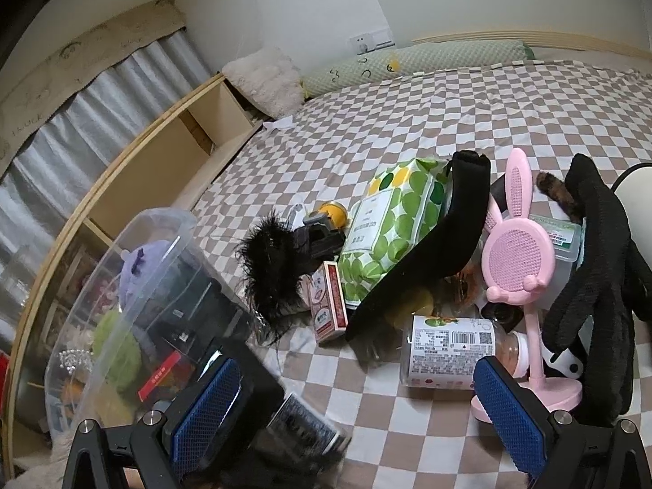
[request] Turn this picture upside down. Is the labelled bottle located at (x=450, y=351) then on the right or left of the black feather puff?
[reply] Left
[request] Does reaching the black feather puff with the camera take a longer move than reaching the labelled bottle located at (x=450, y=351)?
[reply] Yes
[request] Tallying items from right to left across the image, does the labelled bottle located at (x=450, y=351) get tallied before the black feather puff?
[reply] Yes
[request] Suppose the planner flips the frame vertically. Which side, right or left, holds the black visor?
[reply] Right
[request] Raising the minimum range of a depth filter until one of the labelled bottle located at (x=450, y=351) or the black feather puff is dropped, which goes first?
[reply] The labelled bottle
